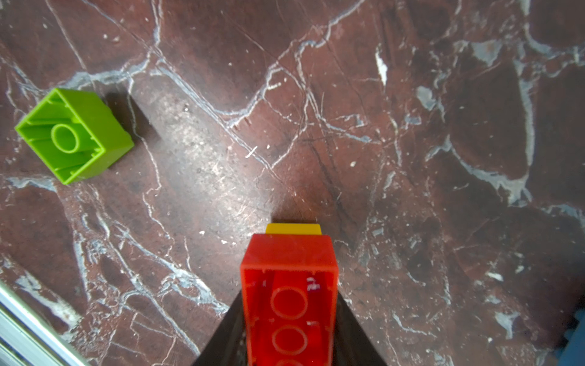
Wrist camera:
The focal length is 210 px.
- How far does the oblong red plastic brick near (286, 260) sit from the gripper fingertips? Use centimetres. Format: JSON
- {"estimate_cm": 3.7}
